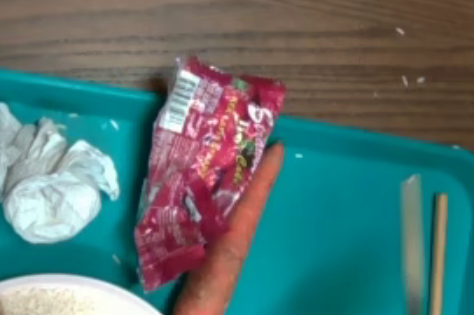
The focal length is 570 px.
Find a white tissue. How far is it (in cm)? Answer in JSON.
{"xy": [51, 177], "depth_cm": 29.8}
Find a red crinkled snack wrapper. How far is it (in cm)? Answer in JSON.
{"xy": [217, 116], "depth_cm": 31.7}
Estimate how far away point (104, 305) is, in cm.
32.3
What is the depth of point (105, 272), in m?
0.336
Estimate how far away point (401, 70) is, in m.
0.386
